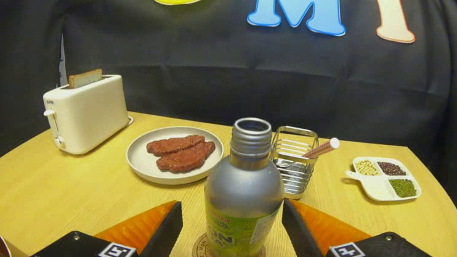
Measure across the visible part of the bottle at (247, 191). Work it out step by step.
True size ~ 5.4 cm
Edge pixels: (204, 191), (284, 191)
Size in pixels = 284 - 204 = 80 px
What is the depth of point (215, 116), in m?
0.712
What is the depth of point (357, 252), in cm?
6.1
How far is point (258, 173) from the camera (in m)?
0.124
